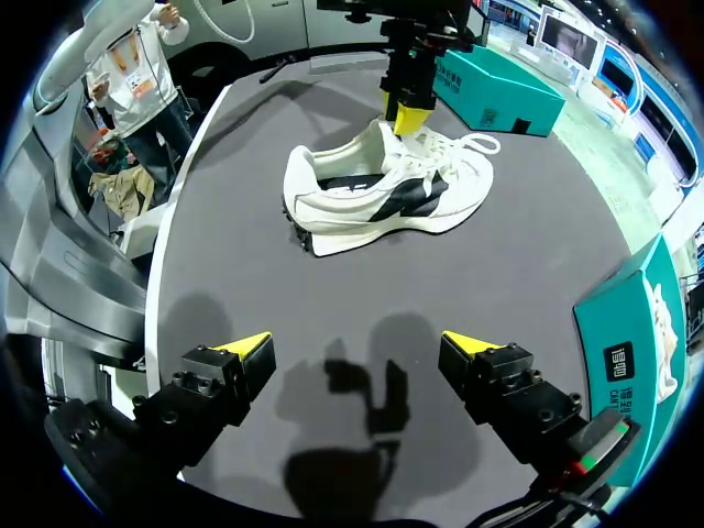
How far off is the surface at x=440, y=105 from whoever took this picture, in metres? Roughly 0.459 m.
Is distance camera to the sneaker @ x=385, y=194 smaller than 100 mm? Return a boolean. False
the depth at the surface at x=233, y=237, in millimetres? Roughly 305 mm.
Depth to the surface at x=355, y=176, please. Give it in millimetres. Roughly 280 mm.
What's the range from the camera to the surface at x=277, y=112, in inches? Roughly 18.1 in.
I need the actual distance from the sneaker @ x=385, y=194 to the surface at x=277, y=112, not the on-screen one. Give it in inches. Roughly 16.7 in.
